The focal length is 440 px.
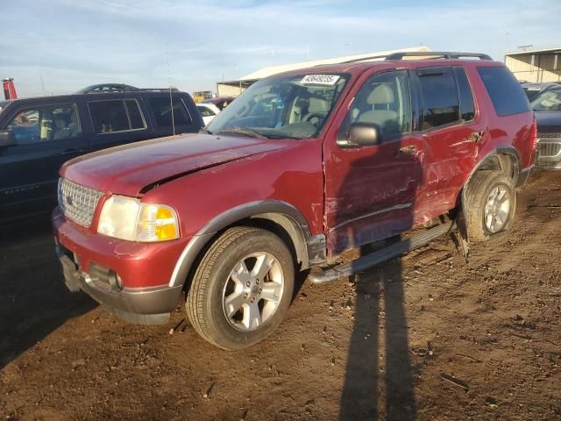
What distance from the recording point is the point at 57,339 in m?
3.25

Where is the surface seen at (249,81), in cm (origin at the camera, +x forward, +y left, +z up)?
(4166, 297, 1235)

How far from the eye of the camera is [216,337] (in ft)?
9.28

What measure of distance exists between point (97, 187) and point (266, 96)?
6.09 ft

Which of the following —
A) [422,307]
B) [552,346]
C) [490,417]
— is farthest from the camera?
[422,307]

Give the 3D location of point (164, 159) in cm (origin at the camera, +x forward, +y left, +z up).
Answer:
(296, 79, 35)

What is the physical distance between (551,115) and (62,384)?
8811mm

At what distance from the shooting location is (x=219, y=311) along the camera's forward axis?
2799 mm

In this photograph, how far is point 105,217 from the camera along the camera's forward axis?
2.76 metres

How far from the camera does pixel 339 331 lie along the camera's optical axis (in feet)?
10.5

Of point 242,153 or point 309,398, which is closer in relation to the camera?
point 309,398

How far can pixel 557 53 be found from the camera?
31.2 meters

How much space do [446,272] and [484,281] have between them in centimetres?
33

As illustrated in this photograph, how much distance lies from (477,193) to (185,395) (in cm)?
345

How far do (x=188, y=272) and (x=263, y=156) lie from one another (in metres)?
0.93

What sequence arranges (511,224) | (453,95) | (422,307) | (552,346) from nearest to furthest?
(552,346)
(422,307)
(453,95)
(511,224)

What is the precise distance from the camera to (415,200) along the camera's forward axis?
4047mm

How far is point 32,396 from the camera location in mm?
2639

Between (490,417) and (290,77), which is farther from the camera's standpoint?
(290,77)

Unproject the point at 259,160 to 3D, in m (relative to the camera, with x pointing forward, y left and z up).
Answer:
(2.96, 0.14, 0.34)

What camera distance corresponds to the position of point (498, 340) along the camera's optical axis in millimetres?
3002

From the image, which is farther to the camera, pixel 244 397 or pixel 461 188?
pixel 461 188

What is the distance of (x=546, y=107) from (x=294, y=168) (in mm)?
8105
